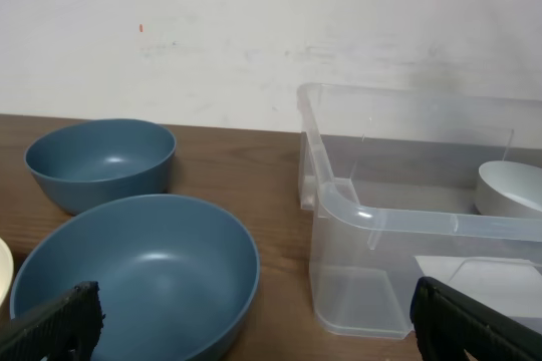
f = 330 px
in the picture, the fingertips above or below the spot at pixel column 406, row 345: Above.
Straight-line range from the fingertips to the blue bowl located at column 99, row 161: 16.9 in.
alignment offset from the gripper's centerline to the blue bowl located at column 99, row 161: Left 8.4 in, then down 4.2 in.
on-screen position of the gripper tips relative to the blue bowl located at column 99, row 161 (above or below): Below.
